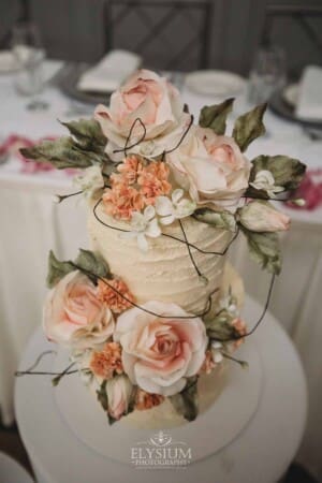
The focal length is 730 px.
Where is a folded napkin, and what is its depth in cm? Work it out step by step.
Location: (110, 72)
Edges: (79, 89), (138, 56)
Size in pixels = √((138 − 79)² + (89 − 56)²) = 68 px
Real size ≈ 13.7 cm
Depth = focal length × real size ÷ size in pixels = 730 × 13.7 ÷ 68 = 147.1 cm
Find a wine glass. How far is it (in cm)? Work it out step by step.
Location: (29, 63)
Edges: (24, 24), (34, 110)
Size in pixels = √((34 − 24)² + (110 − 24)²) = 87 px
Real size ≈ 17.7 cm
Depth = focal length × real size ÷ size in pixels = 730 × 17.7 ÷ 87 = 148.5 cm
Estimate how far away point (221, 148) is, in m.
0.84
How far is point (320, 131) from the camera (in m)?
1.37
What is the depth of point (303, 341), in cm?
132.2
